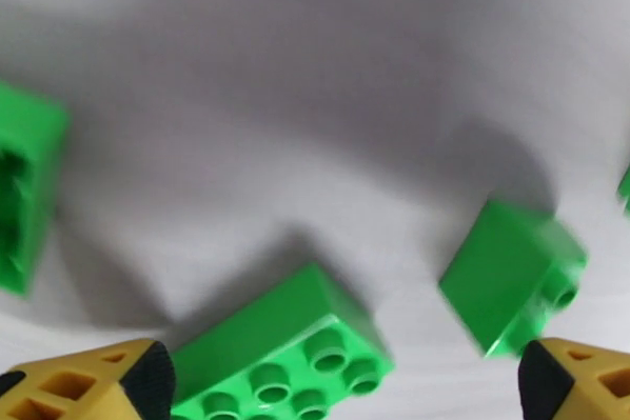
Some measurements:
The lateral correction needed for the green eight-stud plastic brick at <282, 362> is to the left.
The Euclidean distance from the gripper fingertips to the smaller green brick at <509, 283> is 4.7 cm.
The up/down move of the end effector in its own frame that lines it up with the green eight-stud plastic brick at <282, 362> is 0.5 cm up.
